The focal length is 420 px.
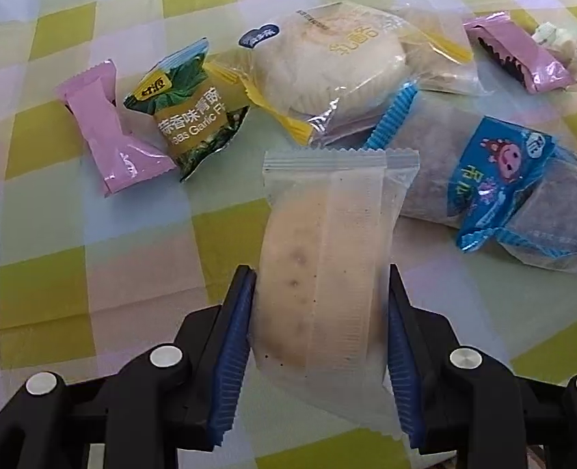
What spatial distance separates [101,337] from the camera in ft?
0.56

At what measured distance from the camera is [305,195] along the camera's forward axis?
12.4 centimetres

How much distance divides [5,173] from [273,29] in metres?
0.18

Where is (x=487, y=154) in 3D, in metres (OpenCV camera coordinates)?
(0.080, -0.031, 0.154)

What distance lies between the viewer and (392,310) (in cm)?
10.1

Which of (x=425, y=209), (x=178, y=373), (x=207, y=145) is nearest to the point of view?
(x=178, y=373)

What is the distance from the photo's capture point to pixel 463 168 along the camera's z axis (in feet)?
0.50

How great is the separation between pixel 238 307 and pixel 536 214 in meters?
0.13

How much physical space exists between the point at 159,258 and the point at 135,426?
129 millimetres

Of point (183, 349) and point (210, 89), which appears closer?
point (183, 349)

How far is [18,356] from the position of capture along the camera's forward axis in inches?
6.47

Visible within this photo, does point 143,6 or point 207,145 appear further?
point 143,6

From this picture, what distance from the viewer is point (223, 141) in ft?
0.64

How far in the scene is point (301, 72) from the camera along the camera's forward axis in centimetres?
17.5

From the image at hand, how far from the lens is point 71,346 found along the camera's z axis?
168 mm

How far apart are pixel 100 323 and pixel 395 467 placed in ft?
0.45

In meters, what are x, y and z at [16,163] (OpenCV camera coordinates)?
(-0.164, -0.036, 0.212)

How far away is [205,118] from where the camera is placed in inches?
7.52

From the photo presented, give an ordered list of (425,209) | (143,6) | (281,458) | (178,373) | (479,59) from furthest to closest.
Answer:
(143,6) → (479,59) → (425,209) → (281,458) → (178,373)

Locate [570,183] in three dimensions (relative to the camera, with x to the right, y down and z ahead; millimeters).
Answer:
(121, -18, 152)

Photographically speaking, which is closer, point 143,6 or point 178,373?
point 178,373

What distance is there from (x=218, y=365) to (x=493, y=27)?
25.8 cm

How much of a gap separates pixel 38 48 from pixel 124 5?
0.249ft
